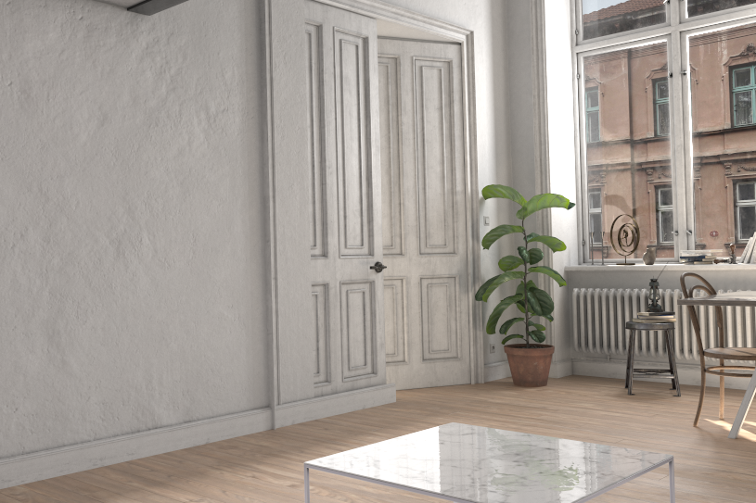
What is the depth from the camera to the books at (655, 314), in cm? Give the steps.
Edge pixels: (636, 315), (674, 314)
Physical size parallel to the image plane: about 29.0 cm
Size in pixels = sqrt((674 - 636)^2 + (315 - 314)^2) = 38 px
Focal length: about 820 px
Distance from the camera = focal length * physical size / size in pixels = 820 * 29.0 / 38 = 625.8 cm
